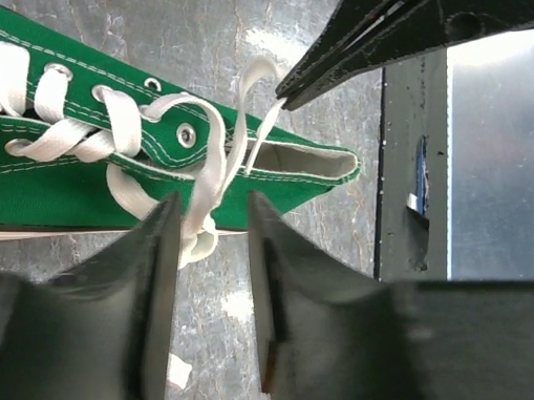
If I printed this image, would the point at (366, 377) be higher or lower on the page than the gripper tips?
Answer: The point at (366, 377) is lower in the image.
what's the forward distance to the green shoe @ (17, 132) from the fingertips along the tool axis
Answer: 1.1cm or so.
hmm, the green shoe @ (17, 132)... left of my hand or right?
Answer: That's left.
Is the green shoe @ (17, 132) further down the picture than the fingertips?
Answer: No.
